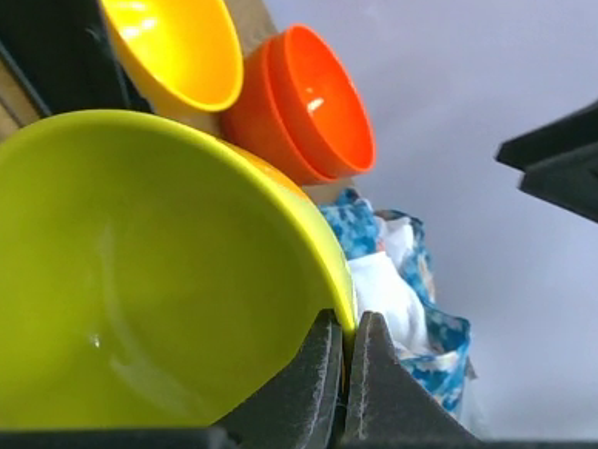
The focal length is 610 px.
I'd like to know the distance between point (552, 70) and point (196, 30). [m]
They're about 0.365 meters apart.
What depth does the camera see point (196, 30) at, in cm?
37.5 centimeters.
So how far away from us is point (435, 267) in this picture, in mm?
About 717 millimeters from the camera.
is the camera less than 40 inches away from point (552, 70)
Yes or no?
yes
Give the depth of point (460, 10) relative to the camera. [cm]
About 57.3 centimeters.
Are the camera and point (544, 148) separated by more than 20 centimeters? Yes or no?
yes
